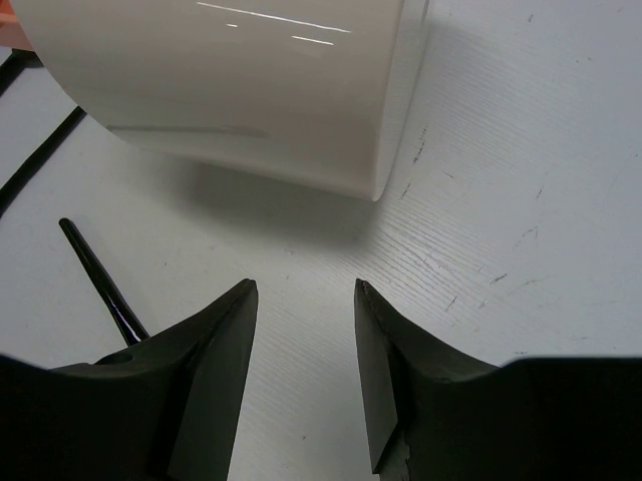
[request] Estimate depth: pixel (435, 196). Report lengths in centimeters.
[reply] 33.9 cm.
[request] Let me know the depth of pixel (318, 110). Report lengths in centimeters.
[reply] 16.2 cm.
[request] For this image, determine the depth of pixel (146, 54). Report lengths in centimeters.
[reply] 16.4 cm.
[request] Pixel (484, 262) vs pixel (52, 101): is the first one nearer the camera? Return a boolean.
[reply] True
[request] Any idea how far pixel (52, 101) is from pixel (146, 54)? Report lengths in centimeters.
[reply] 34.2 cm.
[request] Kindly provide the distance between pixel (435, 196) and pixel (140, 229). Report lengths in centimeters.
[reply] 27.8 cm.
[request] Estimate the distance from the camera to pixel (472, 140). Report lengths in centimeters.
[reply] 34.2 cm.
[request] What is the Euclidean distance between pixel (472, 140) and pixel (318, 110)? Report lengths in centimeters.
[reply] 22.7 cm.
